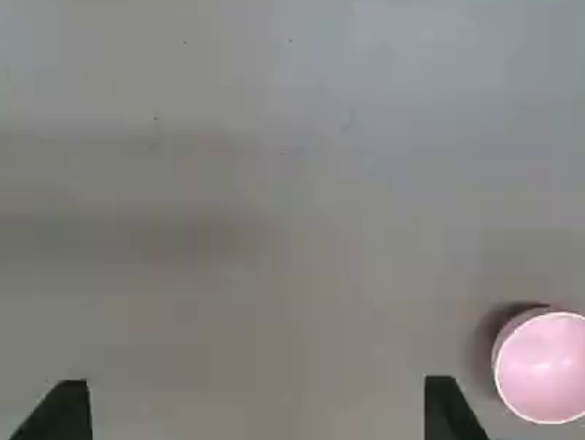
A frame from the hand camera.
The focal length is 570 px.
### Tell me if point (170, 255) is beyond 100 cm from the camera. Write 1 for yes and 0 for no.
0

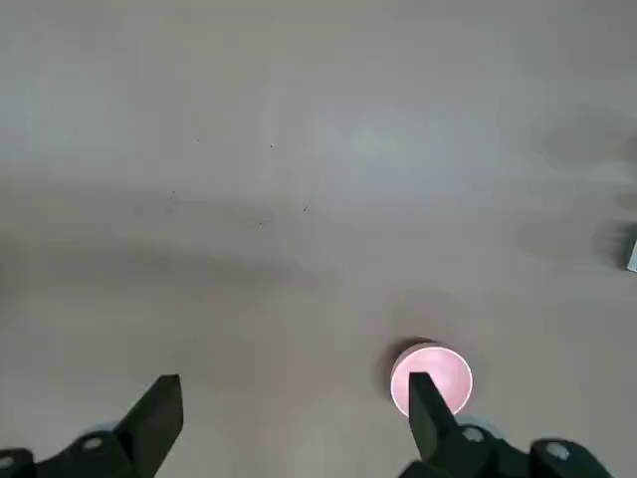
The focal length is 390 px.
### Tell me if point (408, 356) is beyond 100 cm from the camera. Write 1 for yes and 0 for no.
0

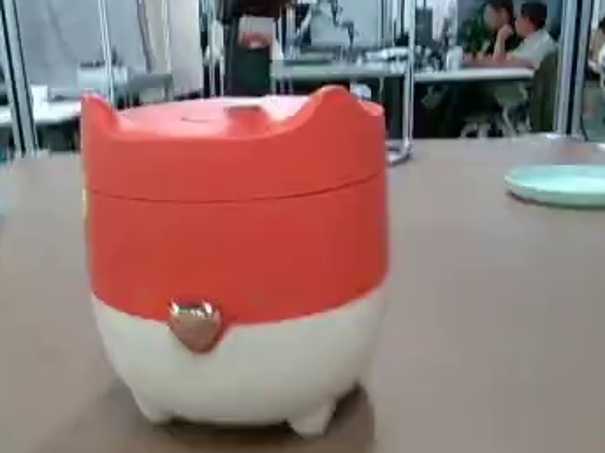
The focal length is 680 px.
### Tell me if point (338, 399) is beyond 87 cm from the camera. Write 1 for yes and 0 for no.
0

